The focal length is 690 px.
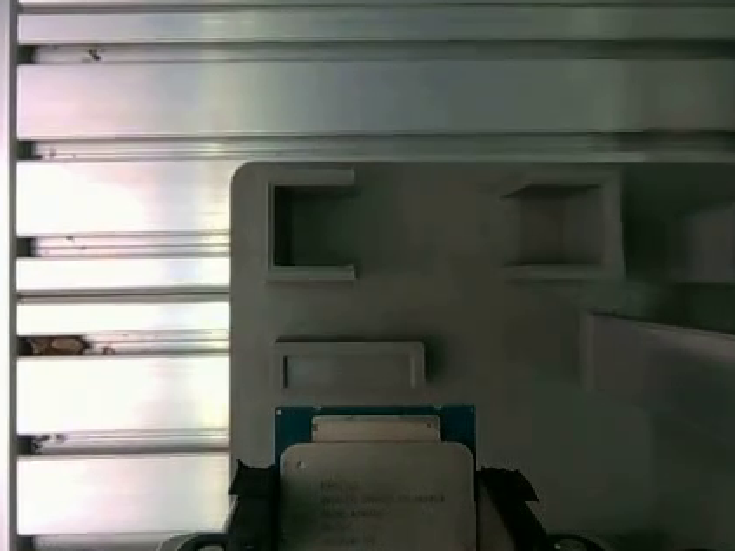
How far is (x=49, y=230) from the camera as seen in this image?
10.74 inches

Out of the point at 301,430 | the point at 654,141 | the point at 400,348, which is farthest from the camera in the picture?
the point at 654,141

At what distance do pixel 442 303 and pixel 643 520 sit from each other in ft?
0.392

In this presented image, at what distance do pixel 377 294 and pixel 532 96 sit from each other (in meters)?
0.105

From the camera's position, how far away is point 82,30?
0.273m

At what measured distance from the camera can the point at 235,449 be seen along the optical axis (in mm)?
273

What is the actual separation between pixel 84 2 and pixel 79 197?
82mm

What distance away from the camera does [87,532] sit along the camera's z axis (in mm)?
277

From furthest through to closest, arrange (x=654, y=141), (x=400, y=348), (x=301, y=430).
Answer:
1. (x=654, y=141)
2. (x=400, y=348)
3. (x=301, y=430)

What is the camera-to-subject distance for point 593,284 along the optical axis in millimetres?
283

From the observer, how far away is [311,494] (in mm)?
152

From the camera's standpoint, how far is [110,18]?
0.274 m

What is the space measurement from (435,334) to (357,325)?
31 mm

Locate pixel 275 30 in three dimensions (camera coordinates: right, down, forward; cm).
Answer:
(-3.8, -10.2, 27.9)

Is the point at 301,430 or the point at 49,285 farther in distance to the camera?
the point at 49,285

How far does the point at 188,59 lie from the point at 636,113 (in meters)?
0.189

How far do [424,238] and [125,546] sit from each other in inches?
6.79

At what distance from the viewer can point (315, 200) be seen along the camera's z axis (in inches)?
10.82

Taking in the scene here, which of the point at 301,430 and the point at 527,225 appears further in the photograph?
the point at 527,225

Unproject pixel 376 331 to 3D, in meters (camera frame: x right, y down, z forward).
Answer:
(0.003, 0.022, 0.277)

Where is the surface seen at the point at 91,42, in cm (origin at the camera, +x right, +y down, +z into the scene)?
(-11.4, -9.6, 27.4)

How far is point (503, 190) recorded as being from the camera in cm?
27.5
